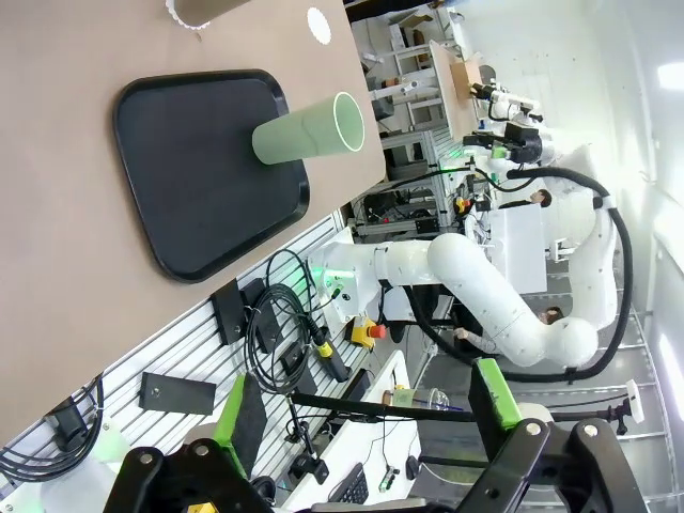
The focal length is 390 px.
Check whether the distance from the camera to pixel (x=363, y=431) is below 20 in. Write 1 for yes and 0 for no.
0
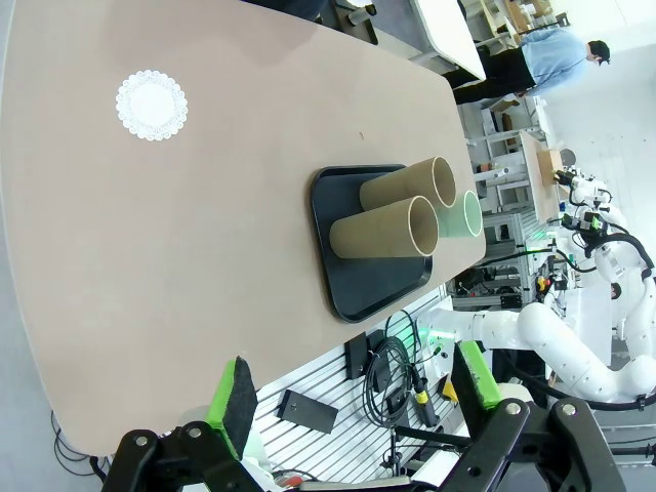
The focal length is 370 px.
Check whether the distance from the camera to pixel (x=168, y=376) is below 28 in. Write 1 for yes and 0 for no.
1
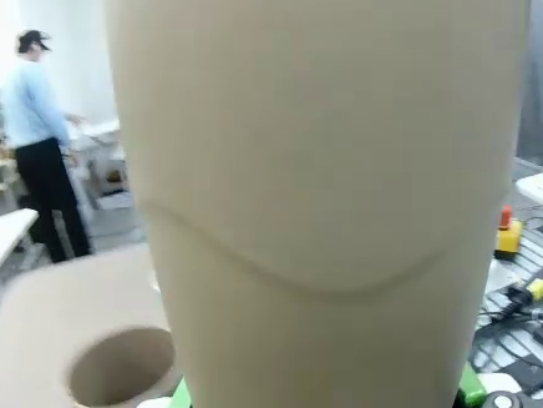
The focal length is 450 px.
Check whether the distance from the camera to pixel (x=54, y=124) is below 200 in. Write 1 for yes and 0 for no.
1
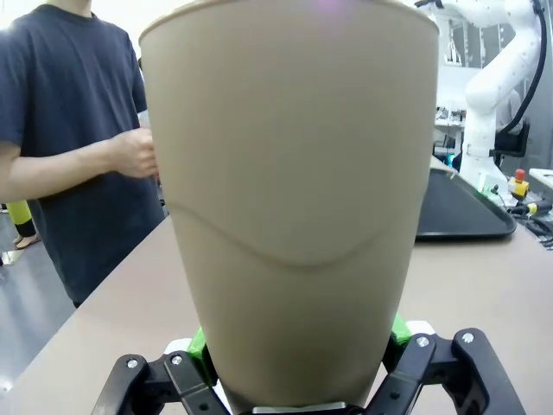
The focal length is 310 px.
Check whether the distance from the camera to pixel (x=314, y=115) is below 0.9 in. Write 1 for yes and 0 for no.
0
